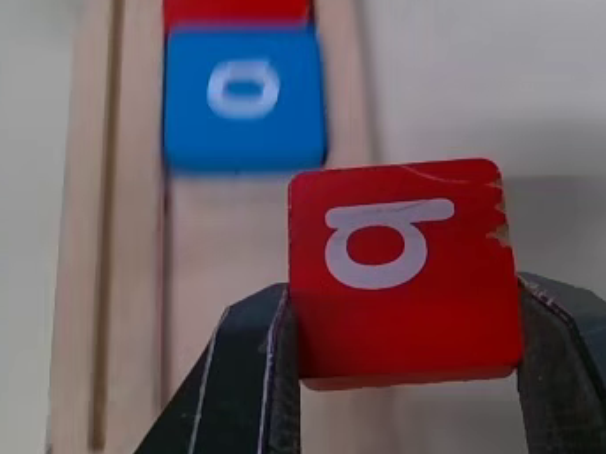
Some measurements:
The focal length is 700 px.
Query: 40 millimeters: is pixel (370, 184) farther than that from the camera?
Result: yes
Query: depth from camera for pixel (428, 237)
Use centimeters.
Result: 9.9 centimeters, roughly.
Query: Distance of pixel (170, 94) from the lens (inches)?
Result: About 5.8 inches.
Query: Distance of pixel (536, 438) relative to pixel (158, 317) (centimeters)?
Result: Around 7.3 centimeters.
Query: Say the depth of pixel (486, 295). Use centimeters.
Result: About 9.4 centimeters.
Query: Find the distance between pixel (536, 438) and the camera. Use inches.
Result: Around 3.4 inches.
